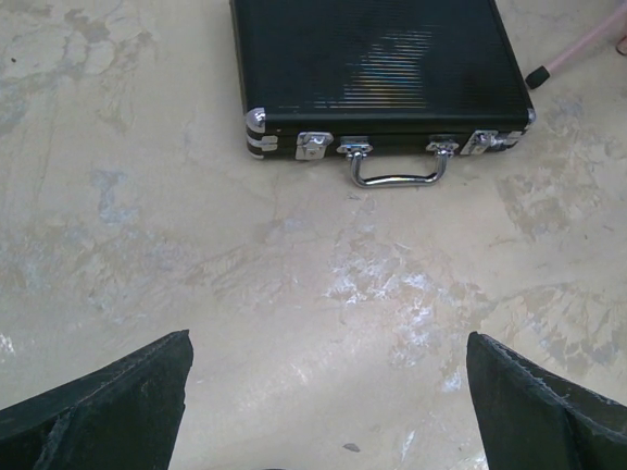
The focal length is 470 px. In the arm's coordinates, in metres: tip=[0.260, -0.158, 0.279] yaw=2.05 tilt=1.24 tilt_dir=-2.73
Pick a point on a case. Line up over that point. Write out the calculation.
Case: pixel (379, 65)
Going straight down, the gripper lands at: (274, 412)
Error right in the picture ≈ 0.076 m
Error up in the picture ≈ 0.321 m
Picture right, in the arm's axes = (cos(yaw), sin(yaw)) = (cos(2.05), sin(2.05)) = (-0.461, 0.887)
Picture up, in the arm's axes = (-sin(yaw), cos(yaw)) = (-0.887, -0.461)
Move = error right × picture right + error up × picture up = 0.076 × (-0.461, 0.887) + 0.321 × (-0.887, -0.461) = (-0.320, -0.081) m
New position = tip + move = (0.260, -0.158) + (-0.320, -0.081) = (-0.060, -0.239) m
Distance to move = √((-0.320)² + (-0.081)²) = 0.330 m
Lined up before moving (within 0.02 m)? 0.330 ≥ 0.02, so no
